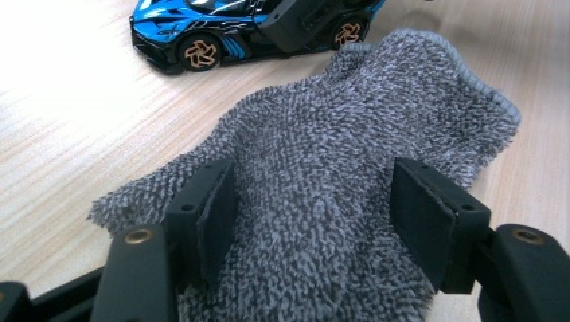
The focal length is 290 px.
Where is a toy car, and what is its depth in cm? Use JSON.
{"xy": [195, 35], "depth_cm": 14.9}
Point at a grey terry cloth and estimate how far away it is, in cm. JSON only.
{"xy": [313, 136], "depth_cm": 10.0}
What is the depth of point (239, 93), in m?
0.156
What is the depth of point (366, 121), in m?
0.106
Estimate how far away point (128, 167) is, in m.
0.123
